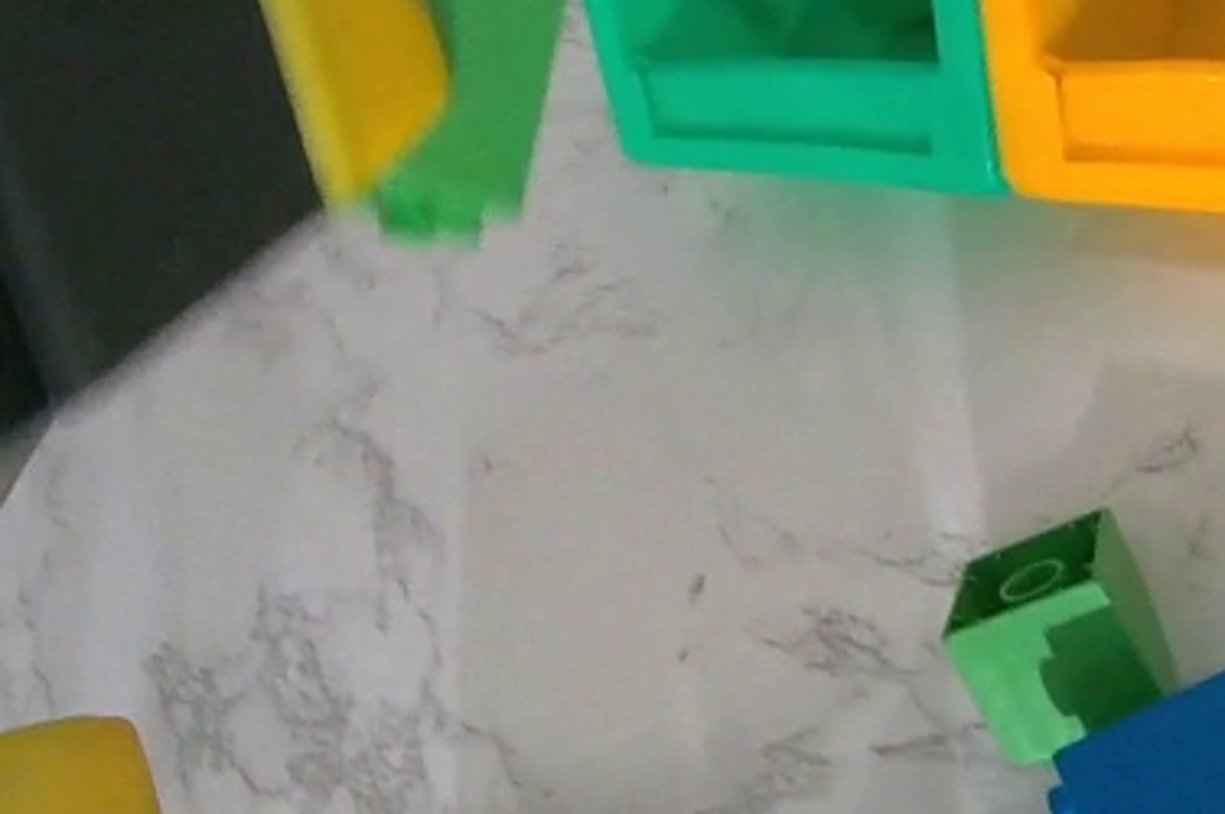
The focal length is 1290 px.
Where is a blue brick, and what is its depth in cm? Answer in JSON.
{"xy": [1216, 809], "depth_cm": 19.3}
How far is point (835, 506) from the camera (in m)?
0.295
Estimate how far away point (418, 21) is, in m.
0.172
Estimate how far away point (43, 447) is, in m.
0.530
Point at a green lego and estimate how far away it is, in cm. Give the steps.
Pixel: (1057, 646)
Edge pixels: (965, 683), (1145, 593)
Apparent size = √((1145 − 965)² + (683 − 593)²) = 201 px
Physical size ≈ 3.7 cm
Distance from the camera = focal length × physical size ÷ apparent size = 1290 × 3.7 ÷ 201 = 23.7 cm
